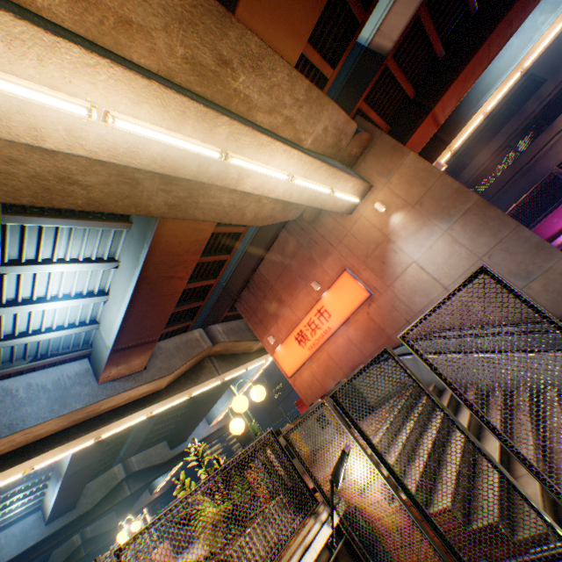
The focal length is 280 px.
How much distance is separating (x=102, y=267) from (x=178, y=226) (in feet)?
11.0

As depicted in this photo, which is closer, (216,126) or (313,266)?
(216,126)

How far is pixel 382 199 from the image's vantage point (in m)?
11.7

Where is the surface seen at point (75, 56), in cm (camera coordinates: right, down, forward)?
(-272, -296, 371)

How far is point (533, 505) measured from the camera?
2.65 m

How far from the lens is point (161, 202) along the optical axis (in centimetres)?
685

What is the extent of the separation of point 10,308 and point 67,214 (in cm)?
366

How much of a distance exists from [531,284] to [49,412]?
58.7ft

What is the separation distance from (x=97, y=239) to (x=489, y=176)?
116ft

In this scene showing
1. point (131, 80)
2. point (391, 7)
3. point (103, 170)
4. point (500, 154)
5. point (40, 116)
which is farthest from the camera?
point (500, 154)

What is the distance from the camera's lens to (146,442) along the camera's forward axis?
29.7m

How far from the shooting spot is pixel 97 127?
4430 mm

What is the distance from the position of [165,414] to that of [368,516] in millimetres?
28642

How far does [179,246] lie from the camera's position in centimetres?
953

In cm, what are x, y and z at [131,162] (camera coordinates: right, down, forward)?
(-273, -216, 513)

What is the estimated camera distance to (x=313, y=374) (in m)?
14.7

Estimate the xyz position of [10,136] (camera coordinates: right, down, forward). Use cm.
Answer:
(-374, -200, 388)

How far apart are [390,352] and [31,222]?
9.12 m

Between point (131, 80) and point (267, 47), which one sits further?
point (267, 47)

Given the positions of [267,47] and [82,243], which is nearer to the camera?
[267,47]

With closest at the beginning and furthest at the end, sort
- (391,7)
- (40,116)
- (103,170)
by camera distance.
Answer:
(40,116), (103,170), (391,7)

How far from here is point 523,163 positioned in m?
27.4

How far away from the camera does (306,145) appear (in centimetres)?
854
